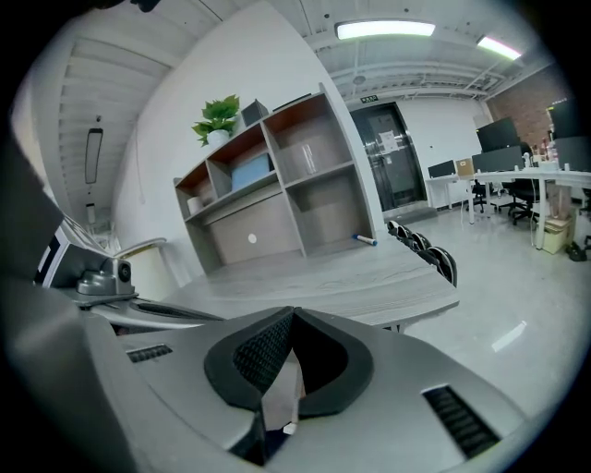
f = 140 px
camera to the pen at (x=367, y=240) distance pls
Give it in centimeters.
Approx. 44.4 centimeters
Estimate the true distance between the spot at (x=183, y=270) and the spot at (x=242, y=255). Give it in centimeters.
Approx. 74.9 centimeters
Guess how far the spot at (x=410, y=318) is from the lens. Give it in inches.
Approx. 5.6 inches
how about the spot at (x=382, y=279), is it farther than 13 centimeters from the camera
Yes
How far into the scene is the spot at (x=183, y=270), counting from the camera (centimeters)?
Approx. 101.4 centimeters
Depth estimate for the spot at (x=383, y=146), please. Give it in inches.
Approx. 94.3 inches
